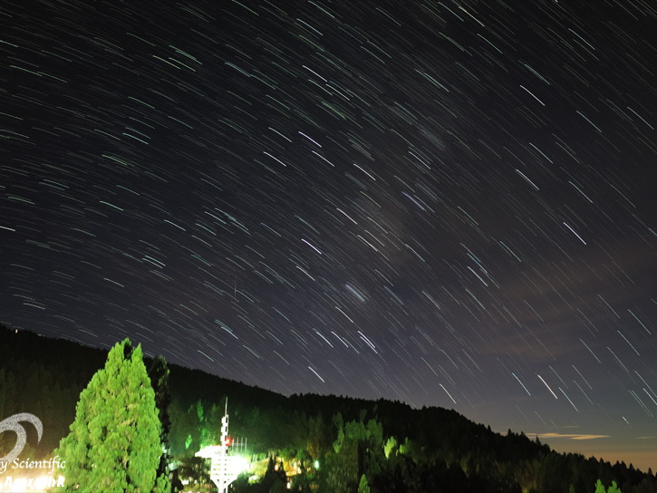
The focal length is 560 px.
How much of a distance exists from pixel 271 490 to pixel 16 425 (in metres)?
21.6

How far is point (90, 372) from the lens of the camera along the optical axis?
7017 cm

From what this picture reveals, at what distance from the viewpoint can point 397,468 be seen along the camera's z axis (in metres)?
38.0

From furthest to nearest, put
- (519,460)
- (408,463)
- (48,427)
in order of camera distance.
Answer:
(519,460), (48,427), (408,463)

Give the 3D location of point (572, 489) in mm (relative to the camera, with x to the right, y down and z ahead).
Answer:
(15943, 15910, 36822)

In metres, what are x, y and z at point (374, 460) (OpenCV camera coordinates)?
(3.35, 15.55, 40.87)

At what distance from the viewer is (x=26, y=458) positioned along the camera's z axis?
39.8 metres

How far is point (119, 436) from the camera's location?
17699mm

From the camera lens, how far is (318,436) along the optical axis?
65.5 m

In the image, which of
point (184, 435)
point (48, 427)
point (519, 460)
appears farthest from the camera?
point (519, 460)

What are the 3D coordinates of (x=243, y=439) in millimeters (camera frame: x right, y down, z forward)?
(-10600, 23941, 70083)

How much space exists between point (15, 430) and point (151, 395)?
116ft

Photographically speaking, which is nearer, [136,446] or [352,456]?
[136,446]

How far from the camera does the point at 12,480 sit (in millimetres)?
33156

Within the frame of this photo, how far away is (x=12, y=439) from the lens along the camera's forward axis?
45886 mm

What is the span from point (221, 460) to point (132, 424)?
10150 mm

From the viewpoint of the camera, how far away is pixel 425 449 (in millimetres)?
69611

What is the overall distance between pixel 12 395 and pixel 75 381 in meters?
15.7

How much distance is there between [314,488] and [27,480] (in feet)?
79.5

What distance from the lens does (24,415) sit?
152 feet

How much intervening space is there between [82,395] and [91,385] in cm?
40

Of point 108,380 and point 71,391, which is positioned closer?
point 108,380
